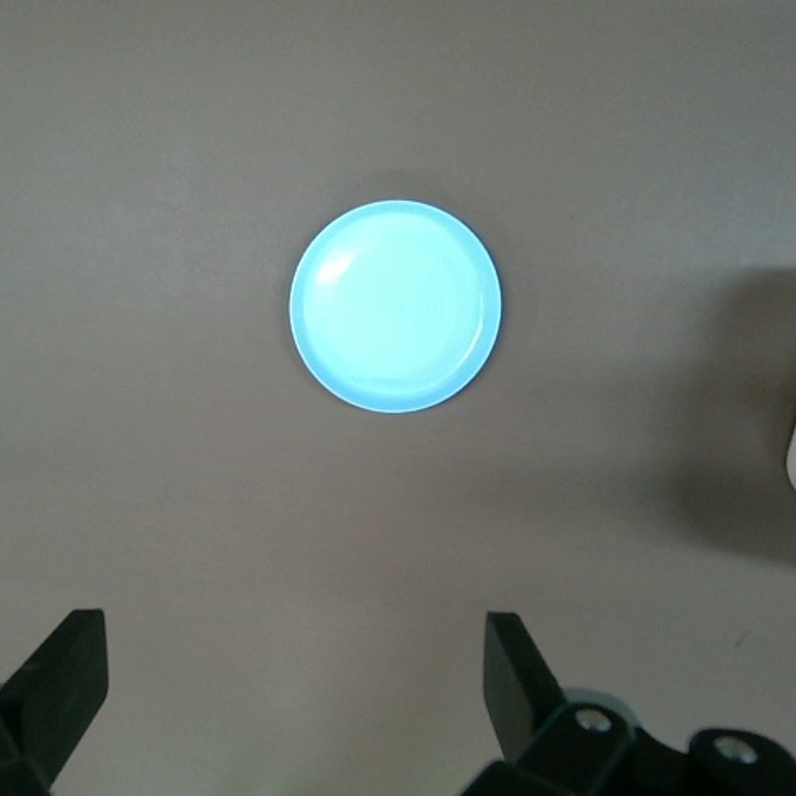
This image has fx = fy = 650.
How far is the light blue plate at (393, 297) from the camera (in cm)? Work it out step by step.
Real size ≈ 18.5 cm
Edge pixels: (395, 201), (395, 412)
Apparent size = 412 - 201 = 211 px
Distance from the camera = focal length * real size / apparent size = 650 * 18.5 / 211 = 57.0 cm
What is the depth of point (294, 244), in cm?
58.5
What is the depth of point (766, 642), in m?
0.59
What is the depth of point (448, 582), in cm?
61.9
